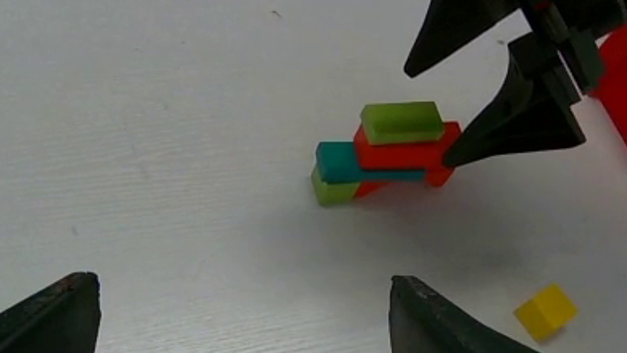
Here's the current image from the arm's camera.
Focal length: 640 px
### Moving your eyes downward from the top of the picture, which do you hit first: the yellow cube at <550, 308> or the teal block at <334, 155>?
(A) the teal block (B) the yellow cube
(A)

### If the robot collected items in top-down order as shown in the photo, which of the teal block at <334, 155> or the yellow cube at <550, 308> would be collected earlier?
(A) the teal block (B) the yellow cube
(A)

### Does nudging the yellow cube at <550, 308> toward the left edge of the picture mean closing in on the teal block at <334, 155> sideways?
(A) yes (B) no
(A)

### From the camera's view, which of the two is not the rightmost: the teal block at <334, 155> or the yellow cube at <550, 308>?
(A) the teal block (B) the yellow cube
(A)

